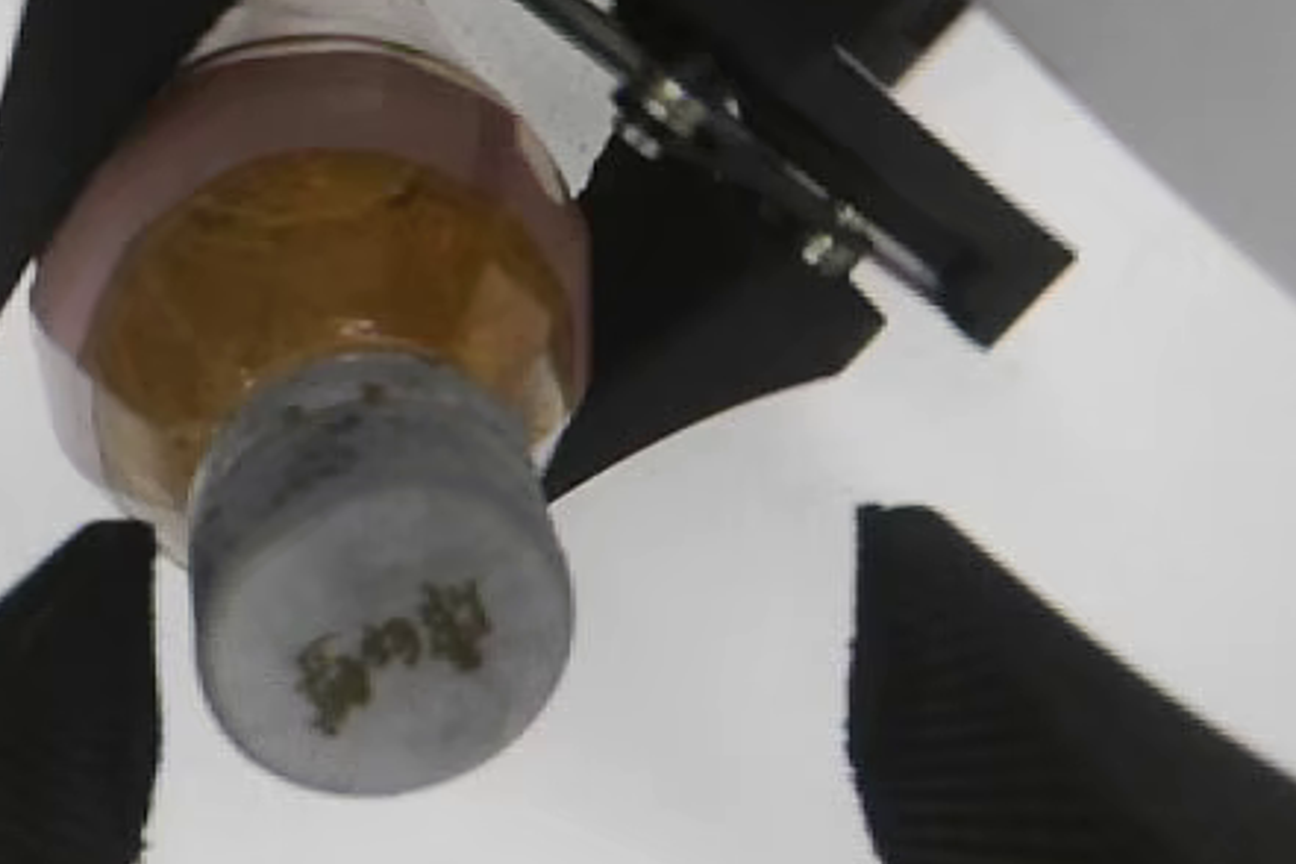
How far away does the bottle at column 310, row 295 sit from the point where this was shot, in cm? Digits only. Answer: 13.7
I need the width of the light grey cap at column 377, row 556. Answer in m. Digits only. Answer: 0.028
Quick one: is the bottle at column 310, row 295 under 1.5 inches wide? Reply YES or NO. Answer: NO
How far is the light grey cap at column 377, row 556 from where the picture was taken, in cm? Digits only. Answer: 10.7
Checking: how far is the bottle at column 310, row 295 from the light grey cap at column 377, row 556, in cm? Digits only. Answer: 3.7
